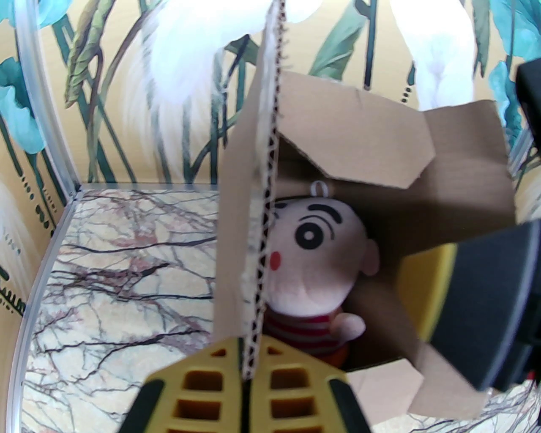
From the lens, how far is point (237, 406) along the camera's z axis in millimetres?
51

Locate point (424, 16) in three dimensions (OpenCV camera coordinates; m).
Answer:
(0.314, -0.335, 0.318)

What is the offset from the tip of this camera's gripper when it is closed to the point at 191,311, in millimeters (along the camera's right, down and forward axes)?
(-73, 105, 296)

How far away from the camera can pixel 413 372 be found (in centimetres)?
15.3

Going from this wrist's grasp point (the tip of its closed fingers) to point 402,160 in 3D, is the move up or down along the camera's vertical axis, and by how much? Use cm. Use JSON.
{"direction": "up", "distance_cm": 7.5}

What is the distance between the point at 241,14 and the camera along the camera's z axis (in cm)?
35.3

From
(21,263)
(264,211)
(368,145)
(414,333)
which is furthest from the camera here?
(21,263)

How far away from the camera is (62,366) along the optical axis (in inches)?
11.59

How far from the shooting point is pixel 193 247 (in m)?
0.467

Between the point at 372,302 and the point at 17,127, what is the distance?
59.8 cm

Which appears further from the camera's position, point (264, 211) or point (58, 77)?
point (58, 77)

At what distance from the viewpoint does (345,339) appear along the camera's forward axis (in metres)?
0.209

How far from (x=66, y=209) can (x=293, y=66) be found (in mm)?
569

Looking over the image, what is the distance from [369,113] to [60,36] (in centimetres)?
50.9

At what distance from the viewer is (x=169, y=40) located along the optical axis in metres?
0.380

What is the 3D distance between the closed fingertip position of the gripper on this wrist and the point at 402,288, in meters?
0.076

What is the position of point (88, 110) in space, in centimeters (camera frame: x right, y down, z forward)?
(-30.3, -18.8, 45.9)

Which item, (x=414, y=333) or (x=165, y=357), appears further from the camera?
(x=165, y=357)

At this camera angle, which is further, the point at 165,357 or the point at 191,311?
the point at 191,311

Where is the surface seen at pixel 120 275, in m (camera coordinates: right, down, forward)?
(-0.203, 0.110, 0.418)

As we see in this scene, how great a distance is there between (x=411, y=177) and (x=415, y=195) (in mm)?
41

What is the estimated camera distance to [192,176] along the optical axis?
585mm

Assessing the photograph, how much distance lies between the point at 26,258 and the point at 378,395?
1.929 ft

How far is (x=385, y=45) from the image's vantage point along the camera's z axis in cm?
37.4

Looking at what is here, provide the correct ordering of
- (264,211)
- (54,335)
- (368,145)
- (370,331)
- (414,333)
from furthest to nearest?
(54,335) → (370,331) → (414,333) → (368,145) → (264,211)

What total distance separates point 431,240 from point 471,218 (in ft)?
0.118

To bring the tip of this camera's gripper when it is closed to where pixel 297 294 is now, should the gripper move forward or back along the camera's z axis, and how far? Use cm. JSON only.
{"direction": "forward", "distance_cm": 11.2}
